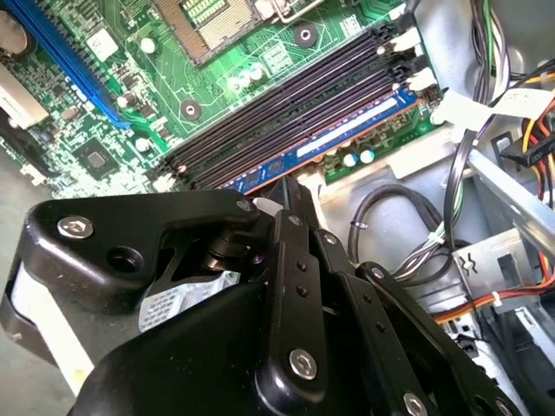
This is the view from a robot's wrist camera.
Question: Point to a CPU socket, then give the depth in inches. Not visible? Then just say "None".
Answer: (209,17), 6.8 in

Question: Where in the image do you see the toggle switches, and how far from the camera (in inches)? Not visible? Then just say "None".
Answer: None

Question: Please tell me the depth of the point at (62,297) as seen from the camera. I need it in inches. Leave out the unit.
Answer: 2.6

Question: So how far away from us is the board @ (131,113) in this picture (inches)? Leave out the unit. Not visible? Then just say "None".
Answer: 7.9

